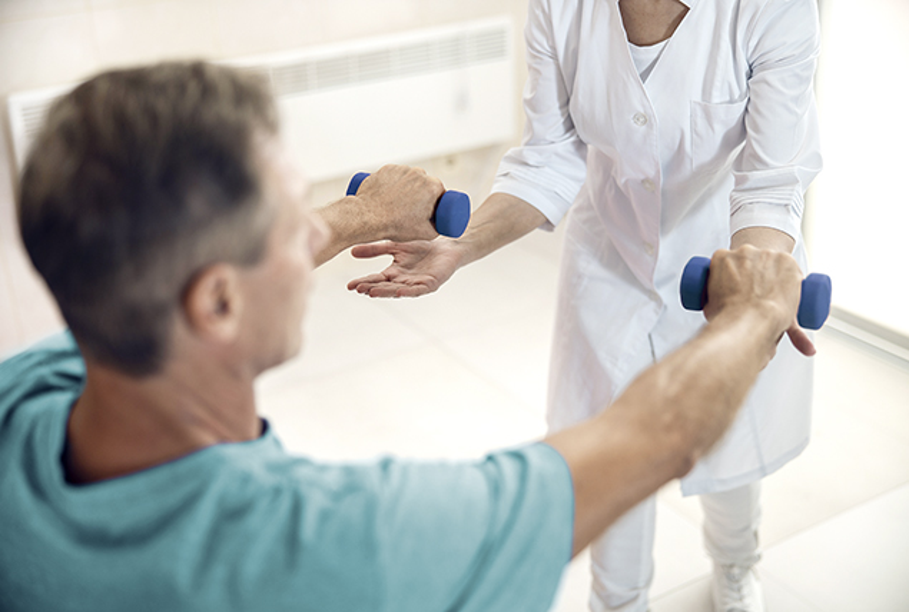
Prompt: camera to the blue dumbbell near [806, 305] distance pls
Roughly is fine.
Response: approximately 5ft

